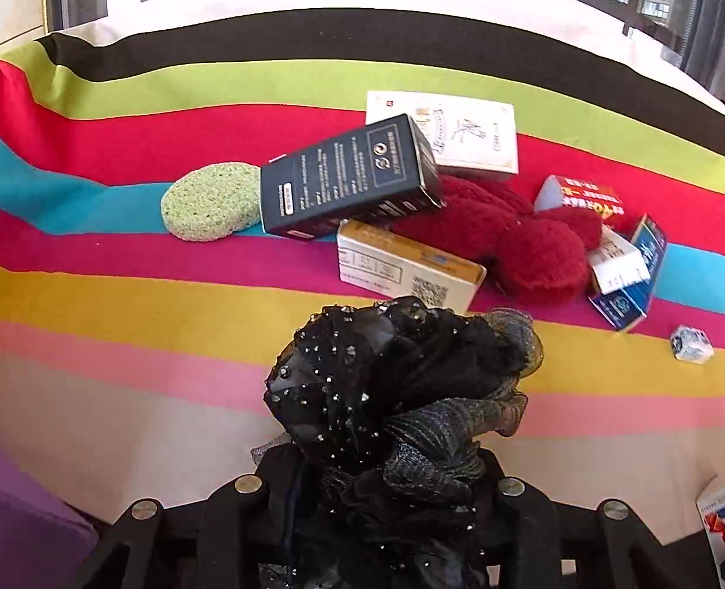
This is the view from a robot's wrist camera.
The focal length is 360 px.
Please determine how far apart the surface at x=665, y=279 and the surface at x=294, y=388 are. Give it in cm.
29.9 cm.
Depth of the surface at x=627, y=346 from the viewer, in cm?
16.8 cm.
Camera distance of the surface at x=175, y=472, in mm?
110 mm.
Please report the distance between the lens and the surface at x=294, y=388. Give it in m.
0.095 m.
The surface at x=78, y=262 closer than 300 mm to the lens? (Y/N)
Y.
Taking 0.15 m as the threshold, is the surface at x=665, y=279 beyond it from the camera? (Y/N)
Y.
